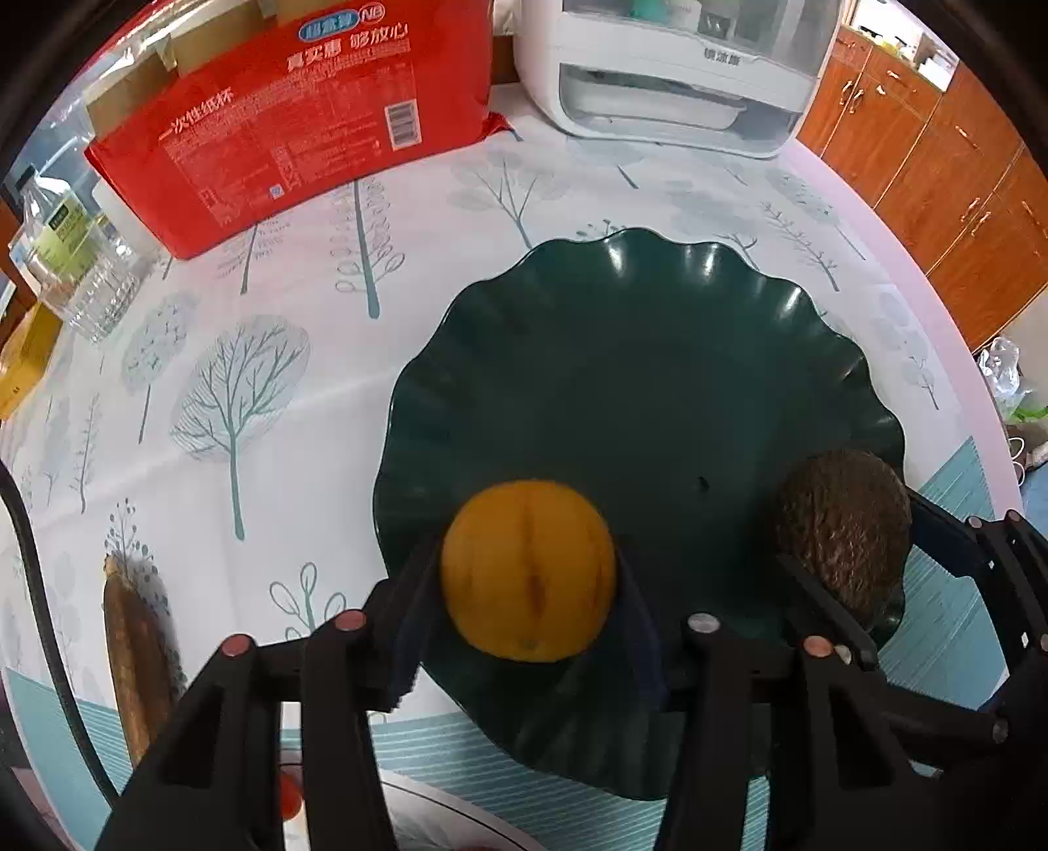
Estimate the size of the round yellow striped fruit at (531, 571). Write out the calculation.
Actual size ≈ 4.5 cm
Edge pixels: (441, 571), (615, 571)
Apparent size = 615 - 441 = 174 px
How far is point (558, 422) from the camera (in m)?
0.159
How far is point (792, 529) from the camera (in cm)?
11.1
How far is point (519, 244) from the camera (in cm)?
20.5
